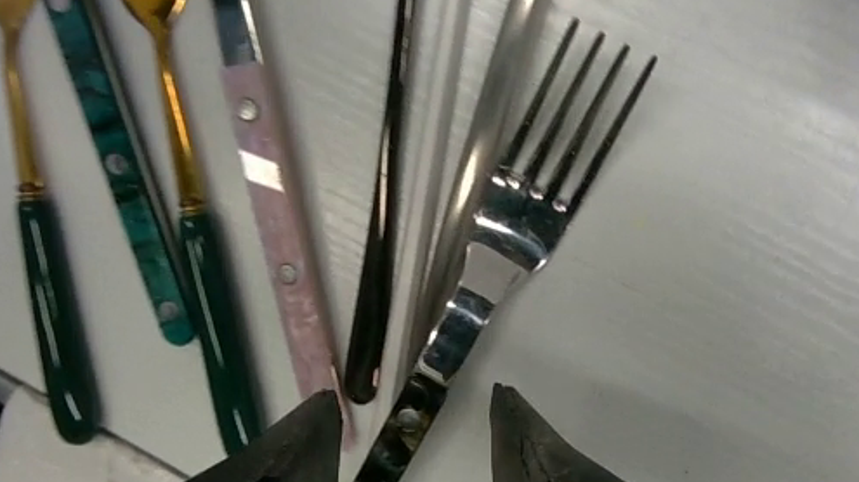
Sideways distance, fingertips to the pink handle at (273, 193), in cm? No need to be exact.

Left: 4 centimetres

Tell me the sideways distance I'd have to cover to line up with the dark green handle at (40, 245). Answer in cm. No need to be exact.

Left: 12 centimetres

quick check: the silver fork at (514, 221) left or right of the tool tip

Right

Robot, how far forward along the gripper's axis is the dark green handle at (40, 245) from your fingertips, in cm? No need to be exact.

8 centimetres

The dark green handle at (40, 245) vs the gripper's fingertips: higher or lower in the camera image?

Higher

